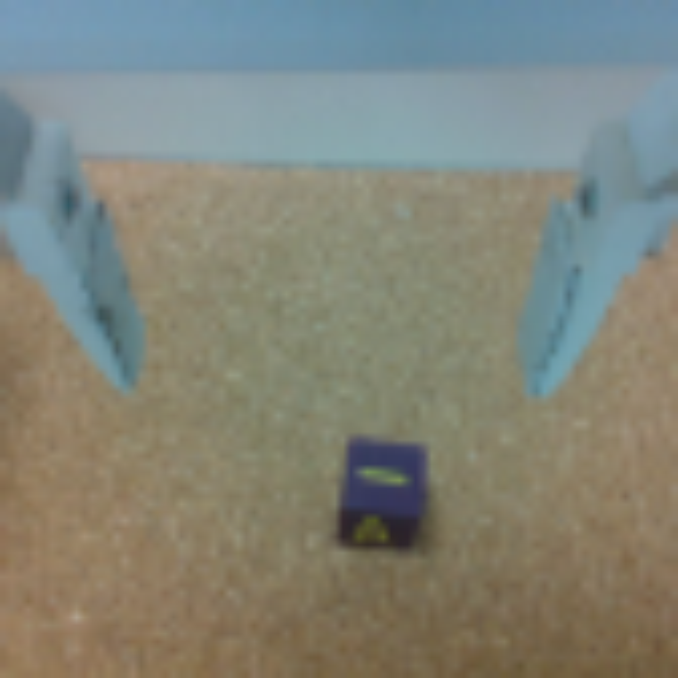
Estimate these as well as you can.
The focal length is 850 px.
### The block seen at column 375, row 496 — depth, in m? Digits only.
0.355

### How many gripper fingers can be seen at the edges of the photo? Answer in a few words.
Two gripper fingers

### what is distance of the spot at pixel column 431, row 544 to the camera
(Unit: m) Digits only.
0.380

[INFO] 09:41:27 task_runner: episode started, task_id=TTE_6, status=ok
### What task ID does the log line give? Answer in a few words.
TTE_6

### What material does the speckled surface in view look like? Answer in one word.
Cork

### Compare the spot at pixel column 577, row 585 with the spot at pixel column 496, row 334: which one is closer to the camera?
spot at pixel column 577, row 585

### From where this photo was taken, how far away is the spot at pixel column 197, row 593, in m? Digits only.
0.361

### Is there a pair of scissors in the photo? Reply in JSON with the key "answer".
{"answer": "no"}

